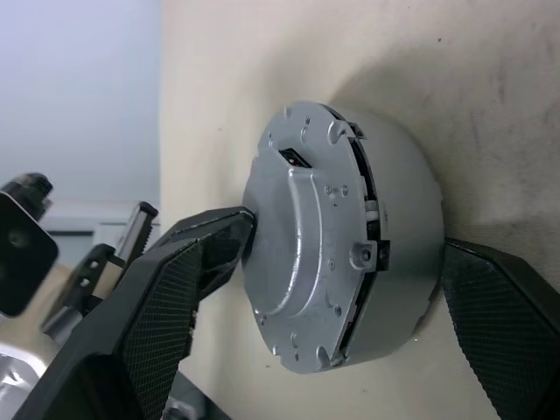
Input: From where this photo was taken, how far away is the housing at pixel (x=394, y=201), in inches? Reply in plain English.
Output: Seen from the camera, the housing at pixel (x=394, y=201) lies at a depth of 3.2 inches.
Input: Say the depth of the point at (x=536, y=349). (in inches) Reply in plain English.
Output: From the lens, the point at (x=536, y=349) is about 2.4 inches away.
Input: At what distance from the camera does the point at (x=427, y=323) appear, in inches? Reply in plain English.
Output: Seen from the camera, the point at (x=427, y=323) lies at a depth of 4.0 inches.
